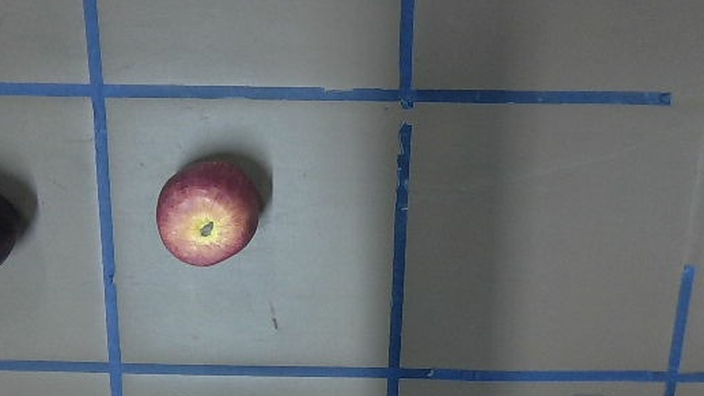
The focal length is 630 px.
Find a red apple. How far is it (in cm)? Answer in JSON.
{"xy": [209, 200], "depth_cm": 44.4}
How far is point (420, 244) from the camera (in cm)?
51.7
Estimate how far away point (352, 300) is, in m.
0.530
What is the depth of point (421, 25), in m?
0.476
